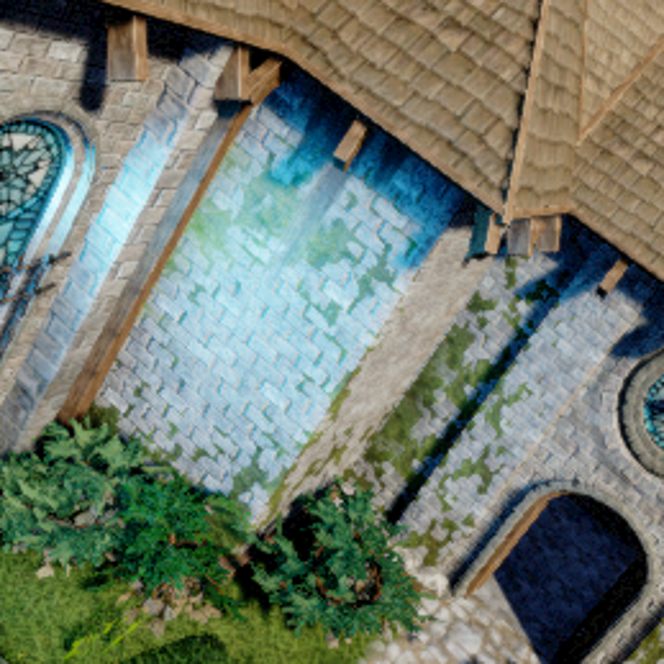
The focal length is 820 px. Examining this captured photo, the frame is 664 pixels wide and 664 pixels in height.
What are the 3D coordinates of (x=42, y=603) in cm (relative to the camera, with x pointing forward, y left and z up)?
(950, 292, -283)

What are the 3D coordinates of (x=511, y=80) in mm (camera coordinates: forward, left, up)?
(8308, -1913, 2651)

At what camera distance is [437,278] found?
9.70m

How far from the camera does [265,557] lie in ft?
37.9

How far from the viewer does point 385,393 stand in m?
11.7

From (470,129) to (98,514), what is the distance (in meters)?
6.12

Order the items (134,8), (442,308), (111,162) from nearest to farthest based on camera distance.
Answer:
1. (134,8)
2. (111,162)
3. (442,308)

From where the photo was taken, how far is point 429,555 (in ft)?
41.5

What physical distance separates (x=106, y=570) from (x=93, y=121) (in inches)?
198

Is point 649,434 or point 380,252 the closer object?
point 380,252

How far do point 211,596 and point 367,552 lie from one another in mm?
2043

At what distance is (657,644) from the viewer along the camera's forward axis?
1116 cm

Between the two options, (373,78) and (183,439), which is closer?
(373,78)

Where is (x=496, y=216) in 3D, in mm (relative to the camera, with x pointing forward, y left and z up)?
(7941, -1663, 1156)

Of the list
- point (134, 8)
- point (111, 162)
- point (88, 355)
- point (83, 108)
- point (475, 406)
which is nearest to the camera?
point (134, 8)

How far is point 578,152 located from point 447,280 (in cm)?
264

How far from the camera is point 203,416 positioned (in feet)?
35.0

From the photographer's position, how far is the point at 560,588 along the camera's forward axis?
1424 cm

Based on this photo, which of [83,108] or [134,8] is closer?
[134,8]

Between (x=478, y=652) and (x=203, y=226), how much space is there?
7163mm

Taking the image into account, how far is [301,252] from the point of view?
9.63 metres

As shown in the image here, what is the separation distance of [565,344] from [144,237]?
222 inches

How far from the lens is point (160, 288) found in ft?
35.0
